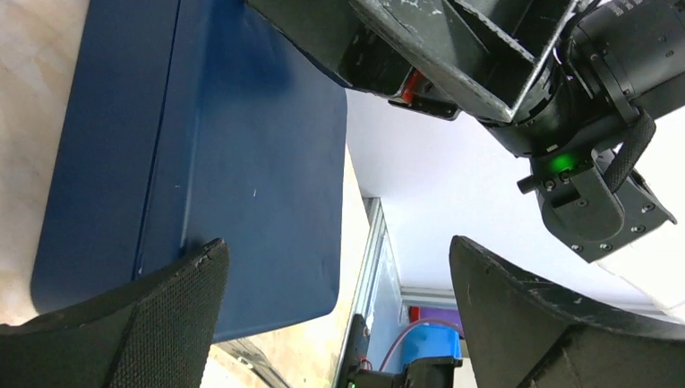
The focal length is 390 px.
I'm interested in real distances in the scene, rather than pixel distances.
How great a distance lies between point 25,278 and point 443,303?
0.82m

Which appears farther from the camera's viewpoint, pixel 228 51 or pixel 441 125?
pixel 441 125

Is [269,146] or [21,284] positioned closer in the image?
[21,284]

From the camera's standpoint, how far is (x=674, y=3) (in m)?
0.20

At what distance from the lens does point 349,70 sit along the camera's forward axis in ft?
0.73

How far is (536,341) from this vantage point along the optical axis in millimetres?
83

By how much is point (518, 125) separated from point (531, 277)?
0.16m

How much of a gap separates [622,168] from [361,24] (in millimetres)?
184

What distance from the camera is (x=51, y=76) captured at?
0.16m

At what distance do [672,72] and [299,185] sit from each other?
21.8cm

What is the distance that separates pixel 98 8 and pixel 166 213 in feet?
0.35

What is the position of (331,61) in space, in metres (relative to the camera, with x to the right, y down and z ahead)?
(-0.006, -0.073, 0.214)

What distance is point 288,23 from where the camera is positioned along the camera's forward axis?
193mm

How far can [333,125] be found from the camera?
291 mm

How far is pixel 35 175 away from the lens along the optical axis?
152mm

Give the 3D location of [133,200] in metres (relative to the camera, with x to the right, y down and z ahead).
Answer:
(-0.077, 0.002, 0.140)

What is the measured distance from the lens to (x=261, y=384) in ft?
1.04

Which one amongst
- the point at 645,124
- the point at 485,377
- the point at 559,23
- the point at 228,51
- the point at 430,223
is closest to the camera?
the point at 485,377

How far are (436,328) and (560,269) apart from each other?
28.9 cm

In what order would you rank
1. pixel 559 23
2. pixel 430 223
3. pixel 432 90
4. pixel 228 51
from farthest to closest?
pixel 430 223 > pixel 432 90 > pixel 228 51 > pixel 559 23

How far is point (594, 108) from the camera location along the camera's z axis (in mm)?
246

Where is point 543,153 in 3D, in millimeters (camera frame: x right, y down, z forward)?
(135, -27, 260)
